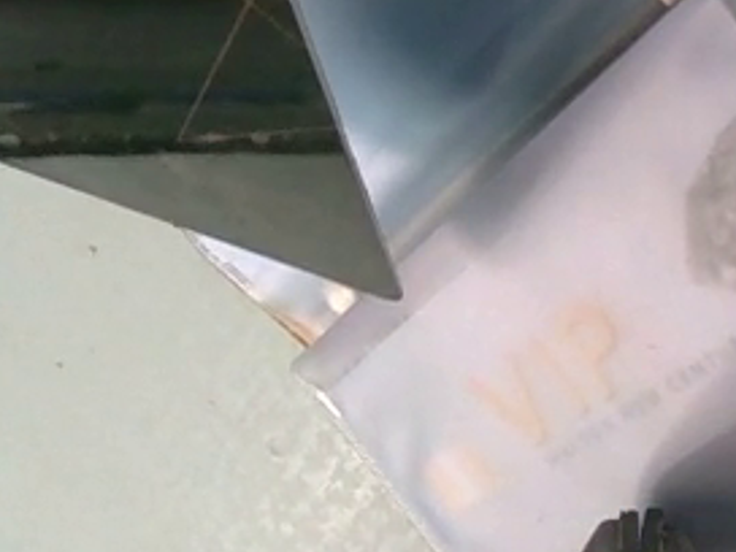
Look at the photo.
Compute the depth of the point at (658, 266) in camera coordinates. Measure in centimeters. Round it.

13 centimeters

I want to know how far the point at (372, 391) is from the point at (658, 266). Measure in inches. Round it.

2 inches

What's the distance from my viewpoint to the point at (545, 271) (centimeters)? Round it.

14 centimeters

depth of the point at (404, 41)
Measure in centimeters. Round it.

15 centimeters

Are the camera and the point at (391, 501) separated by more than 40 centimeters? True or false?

false

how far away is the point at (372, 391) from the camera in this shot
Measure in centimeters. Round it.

17 centimeters

